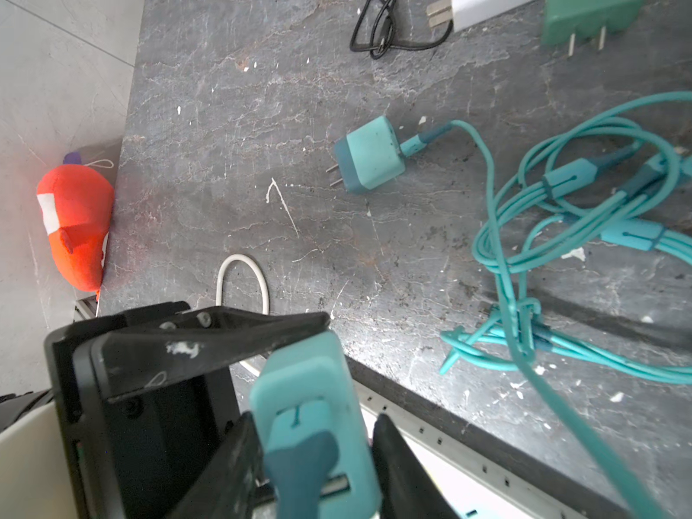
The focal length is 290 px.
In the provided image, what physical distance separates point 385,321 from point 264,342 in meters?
0.164

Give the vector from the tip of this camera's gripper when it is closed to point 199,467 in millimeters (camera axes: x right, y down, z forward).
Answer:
(-55, 37, 30)

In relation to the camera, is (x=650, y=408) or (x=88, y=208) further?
(x=88, y=208)

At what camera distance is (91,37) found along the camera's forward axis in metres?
0.433

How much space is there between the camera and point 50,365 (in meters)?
0.096

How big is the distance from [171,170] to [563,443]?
48.1 cm

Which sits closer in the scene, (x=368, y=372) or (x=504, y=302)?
(x=504, y=302)

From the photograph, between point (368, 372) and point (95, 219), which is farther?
point (95, 219)

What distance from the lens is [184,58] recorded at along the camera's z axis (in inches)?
14.49

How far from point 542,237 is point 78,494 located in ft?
0.857

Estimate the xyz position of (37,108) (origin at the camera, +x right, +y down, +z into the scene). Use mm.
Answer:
(-486, -224, 405)

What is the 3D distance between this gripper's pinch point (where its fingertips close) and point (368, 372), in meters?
0.170

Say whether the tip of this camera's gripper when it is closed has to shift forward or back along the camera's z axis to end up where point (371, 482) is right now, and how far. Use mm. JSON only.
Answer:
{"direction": "back", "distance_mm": 20}

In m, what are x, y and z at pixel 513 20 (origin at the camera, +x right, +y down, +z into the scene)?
(0.110, -0.149, 0.207)

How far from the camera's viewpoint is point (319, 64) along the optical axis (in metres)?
0.274

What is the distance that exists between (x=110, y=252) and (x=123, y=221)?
6.9cm

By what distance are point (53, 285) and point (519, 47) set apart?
75.7cm

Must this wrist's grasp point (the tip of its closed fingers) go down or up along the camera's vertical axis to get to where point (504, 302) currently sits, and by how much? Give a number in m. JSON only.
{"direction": "up", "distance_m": 0.027}

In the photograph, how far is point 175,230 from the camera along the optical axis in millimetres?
381

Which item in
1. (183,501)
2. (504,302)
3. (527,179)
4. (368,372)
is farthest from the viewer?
(368,372)

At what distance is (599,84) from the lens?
18.9 centimetres

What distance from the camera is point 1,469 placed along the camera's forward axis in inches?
2.99

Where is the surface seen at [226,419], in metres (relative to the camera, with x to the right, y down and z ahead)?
(-0.061, 0.075, 0.140)

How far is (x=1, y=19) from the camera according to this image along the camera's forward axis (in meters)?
0.350

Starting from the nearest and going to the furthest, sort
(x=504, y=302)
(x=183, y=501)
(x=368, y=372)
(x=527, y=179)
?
(x=183, y=501)
(x=504, y=302)
(x=527, y=179)
(x=368, y=372)

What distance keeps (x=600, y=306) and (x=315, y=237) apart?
0.207 meters

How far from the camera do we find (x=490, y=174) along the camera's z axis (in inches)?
8.34
